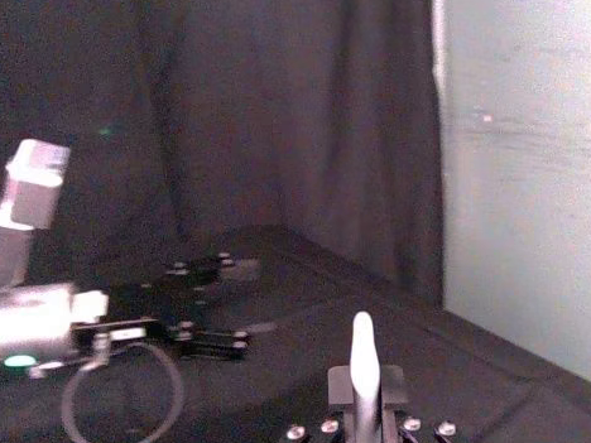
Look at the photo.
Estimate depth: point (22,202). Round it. Close to 32 centimetres.
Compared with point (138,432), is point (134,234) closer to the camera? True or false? false
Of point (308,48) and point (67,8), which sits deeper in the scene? Point (308,48) sits farther back.
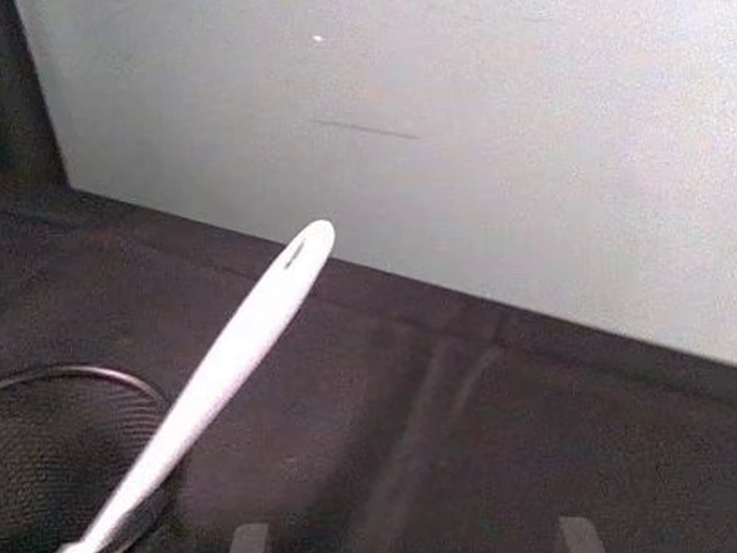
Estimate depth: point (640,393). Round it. Close to 36 centimetres.
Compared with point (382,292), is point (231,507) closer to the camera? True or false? true
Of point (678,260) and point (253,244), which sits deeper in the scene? Point (678,260) sits farther back.
